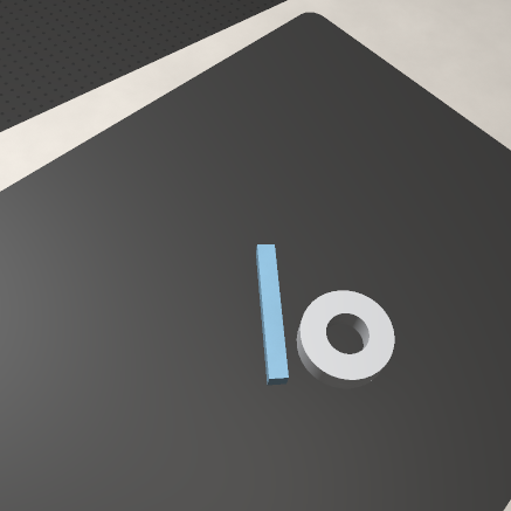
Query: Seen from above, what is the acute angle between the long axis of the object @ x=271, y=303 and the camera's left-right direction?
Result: 86 degrees
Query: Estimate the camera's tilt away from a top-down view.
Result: 31 degrees
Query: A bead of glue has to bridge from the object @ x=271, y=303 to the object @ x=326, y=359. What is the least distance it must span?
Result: 1.1 cm
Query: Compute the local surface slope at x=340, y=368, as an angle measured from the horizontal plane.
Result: 0 degrees
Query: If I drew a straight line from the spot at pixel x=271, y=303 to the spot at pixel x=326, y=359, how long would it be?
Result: 5.9 cm
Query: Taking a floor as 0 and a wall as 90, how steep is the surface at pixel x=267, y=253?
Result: 0 degrees
